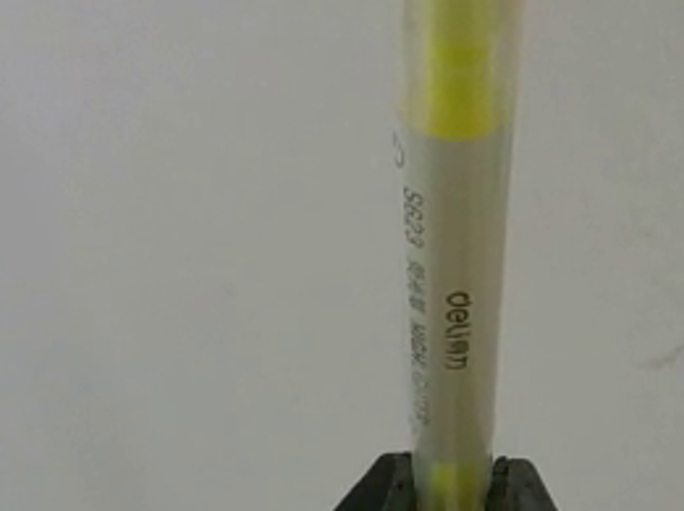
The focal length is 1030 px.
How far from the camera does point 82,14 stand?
59.7 cm

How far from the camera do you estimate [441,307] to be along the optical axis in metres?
0.107

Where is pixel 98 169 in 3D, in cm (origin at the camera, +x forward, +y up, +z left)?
(60.9, 4.7, 13.4)

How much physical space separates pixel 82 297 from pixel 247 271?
0.327ft

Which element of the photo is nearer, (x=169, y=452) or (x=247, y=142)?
(x=247, y=142)

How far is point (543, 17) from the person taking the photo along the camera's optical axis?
1.890 ft

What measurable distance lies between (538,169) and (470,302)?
50.0cm

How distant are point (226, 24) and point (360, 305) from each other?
0.169 m

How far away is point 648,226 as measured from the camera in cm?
58.3

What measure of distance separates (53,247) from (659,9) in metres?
0.368

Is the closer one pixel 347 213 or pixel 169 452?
pixel 347 213

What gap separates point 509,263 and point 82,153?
0.250 meters

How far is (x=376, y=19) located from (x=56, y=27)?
0.176 m

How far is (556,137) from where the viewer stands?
0.586 meters

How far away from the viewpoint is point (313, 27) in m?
0.580

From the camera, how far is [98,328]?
24.63 inches

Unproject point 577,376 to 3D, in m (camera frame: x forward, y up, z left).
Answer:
(0.610, -0.073, -0.144)

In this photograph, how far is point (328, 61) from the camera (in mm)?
580

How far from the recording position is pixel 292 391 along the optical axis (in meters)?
0.609

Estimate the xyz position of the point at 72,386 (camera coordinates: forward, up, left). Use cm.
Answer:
(63.5, -8.0, 15.9)
